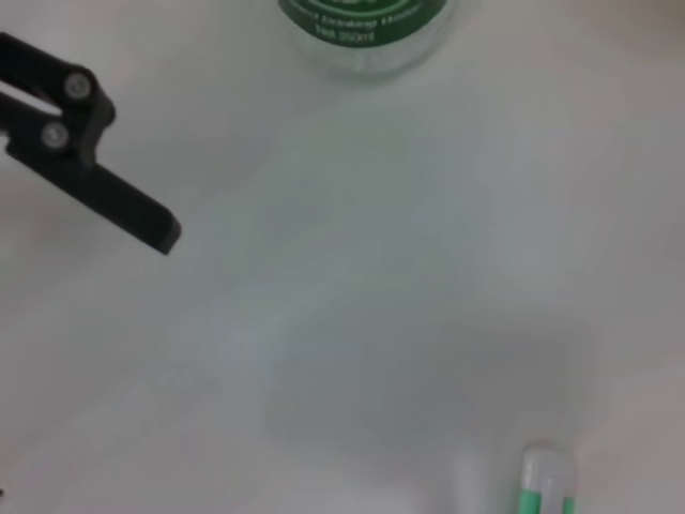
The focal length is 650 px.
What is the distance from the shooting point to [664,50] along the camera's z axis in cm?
20.8

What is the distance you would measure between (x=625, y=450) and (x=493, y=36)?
0.14 m

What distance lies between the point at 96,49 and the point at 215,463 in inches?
5.63

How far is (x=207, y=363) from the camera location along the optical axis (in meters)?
0.21

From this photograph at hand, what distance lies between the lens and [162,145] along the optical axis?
0.712 ft

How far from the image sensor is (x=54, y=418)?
0.21 metres

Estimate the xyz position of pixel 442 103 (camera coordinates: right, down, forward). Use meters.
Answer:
(0.030, -0.050, 0.211)

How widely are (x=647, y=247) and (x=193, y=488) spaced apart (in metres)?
0.16

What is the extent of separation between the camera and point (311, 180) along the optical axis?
212mm

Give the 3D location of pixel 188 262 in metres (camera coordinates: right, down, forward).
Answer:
(-0.053, 0.001, 0.212)

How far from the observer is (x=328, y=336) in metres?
0.21

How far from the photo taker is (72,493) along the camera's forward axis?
207 millimetres

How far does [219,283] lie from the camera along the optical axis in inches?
8.29

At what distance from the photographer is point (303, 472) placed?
202mm

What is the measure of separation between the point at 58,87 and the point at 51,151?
0.02 meters

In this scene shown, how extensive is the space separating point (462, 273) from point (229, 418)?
8.7 centimetres

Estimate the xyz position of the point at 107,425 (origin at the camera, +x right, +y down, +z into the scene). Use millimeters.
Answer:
(-77, 53, 209)

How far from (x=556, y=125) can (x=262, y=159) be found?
0.10 meters
